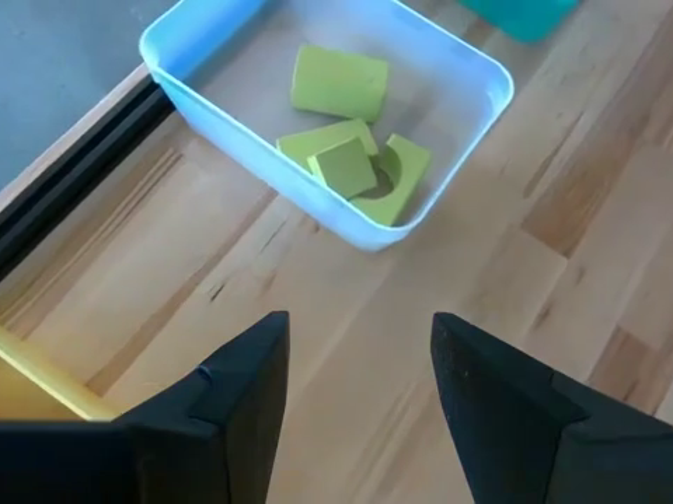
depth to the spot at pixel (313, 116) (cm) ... 32
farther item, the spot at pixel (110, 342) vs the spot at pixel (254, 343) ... spot at pixel (110, 342)
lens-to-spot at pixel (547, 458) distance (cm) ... 6
